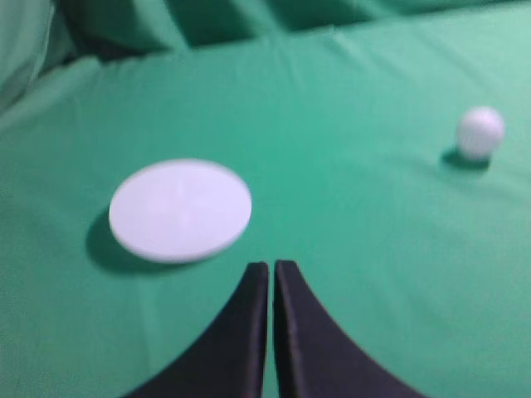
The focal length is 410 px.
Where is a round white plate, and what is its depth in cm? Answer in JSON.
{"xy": [179, 211], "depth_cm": 34.3}
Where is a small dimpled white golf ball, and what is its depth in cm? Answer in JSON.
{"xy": [482, 126], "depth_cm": 35.4}
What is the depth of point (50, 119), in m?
0.508
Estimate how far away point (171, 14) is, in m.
0.650
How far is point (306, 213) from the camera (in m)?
0.339
